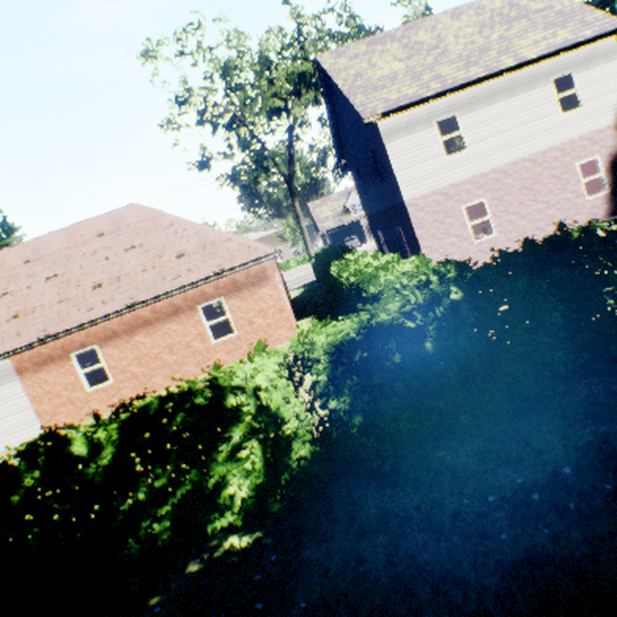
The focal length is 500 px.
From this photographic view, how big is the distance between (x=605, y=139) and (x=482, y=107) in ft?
17.3

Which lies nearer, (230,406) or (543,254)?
(230,406)

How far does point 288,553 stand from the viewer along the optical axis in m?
6.33

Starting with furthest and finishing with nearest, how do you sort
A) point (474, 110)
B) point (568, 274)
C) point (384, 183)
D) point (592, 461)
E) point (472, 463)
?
point (384, 183) → point (474, 110) → point (568, 274) → point (472, 463) → point (592, 461)

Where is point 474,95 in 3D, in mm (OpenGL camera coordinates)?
(6508, 8344, -18939)

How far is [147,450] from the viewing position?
21.9 ft

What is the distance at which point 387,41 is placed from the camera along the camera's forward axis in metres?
22.6

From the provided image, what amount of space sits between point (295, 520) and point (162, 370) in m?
13.9

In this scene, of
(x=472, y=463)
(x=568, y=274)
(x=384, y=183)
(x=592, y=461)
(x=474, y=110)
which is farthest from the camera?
(x=384, y=183)

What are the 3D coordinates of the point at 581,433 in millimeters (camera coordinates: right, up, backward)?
(3511, -1598, -6306)

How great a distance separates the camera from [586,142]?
1932 cm

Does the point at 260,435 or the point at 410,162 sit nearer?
the point at 260,435

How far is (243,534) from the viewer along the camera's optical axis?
721 centimetres

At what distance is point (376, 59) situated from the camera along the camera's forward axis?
855 inches

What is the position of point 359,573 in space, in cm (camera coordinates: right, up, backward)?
(57, -284, -552)

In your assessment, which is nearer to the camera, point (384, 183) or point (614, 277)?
point (614, 277)

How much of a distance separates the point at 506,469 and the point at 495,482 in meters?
0.27

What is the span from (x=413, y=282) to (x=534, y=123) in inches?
559

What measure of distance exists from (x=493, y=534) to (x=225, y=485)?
11.4ft

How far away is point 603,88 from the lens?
62.6 ft

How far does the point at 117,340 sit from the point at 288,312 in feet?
21.6

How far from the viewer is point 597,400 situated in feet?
22.6

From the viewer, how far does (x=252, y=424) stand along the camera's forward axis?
6962mm
